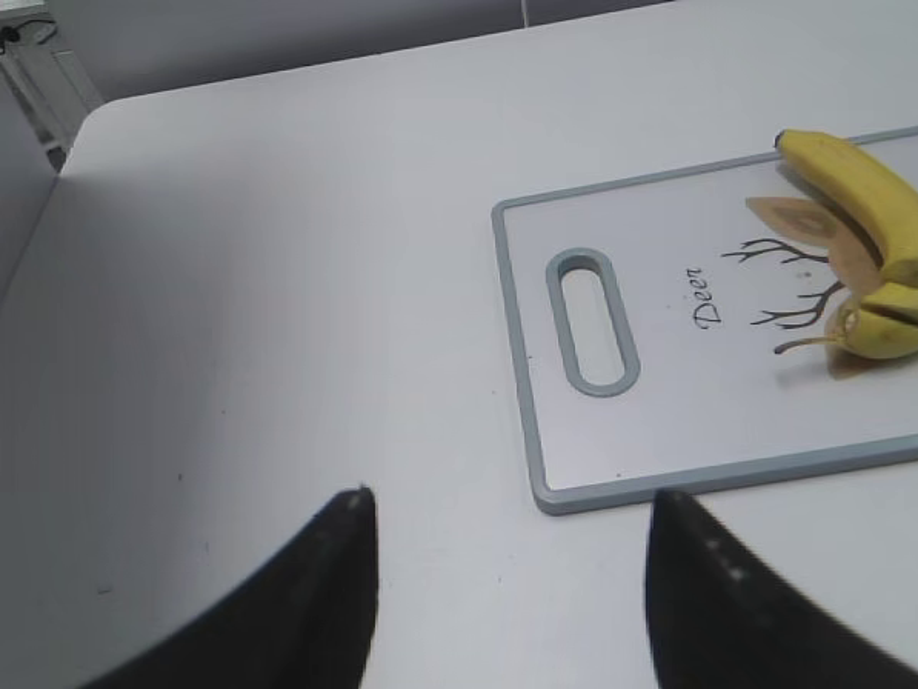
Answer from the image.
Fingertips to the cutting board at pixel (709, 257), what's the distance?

Roughly 35 cm

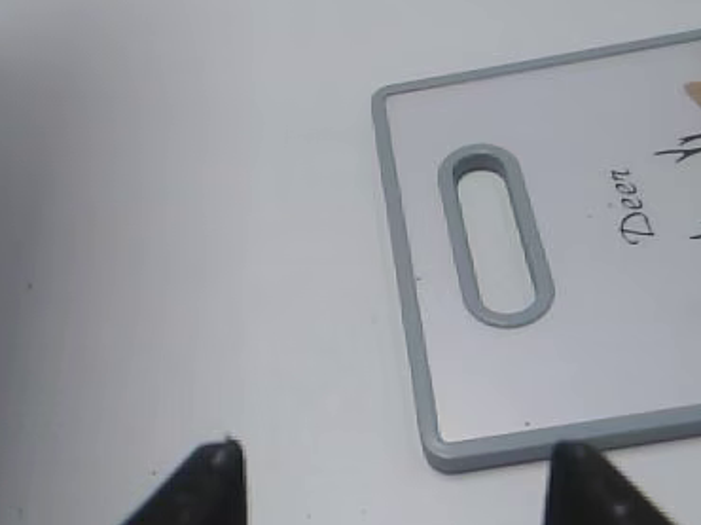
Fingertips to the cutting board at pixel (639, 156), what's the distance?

Roughly 36 cm

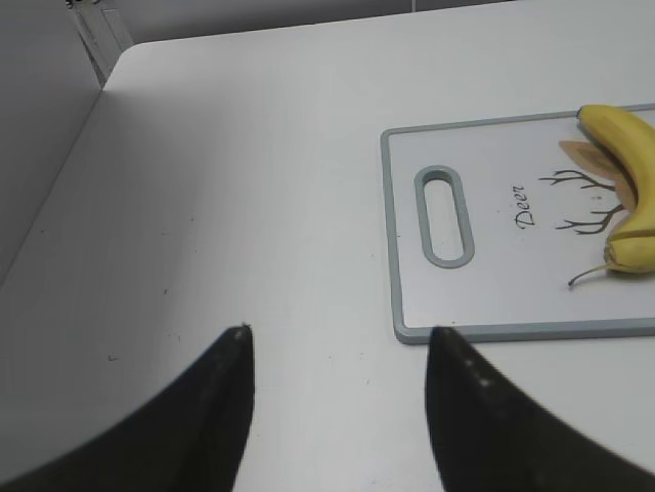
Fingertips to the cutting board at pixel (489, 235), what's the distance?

Roughly 31 cm

